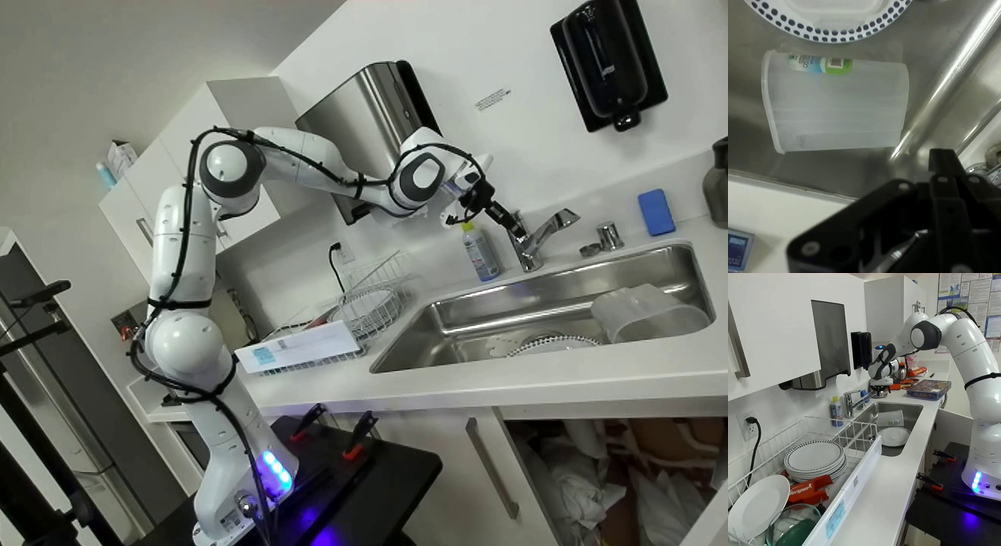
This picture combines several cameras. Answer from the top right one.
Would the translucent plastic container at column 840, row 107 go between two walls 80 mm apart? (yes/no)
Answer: No.
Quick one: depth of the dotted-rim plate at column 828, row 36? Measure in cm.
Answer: Around 40.8 cm.
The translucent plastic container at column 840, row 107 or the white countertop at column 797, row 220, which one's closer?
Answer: The translucent plastic container.
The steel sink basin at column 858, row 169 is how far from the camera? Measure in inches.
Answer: Around 21.3 in.
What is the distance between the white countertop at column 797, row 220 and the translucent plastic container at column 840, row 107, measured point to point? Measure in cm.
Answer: Around 23.1 cm.
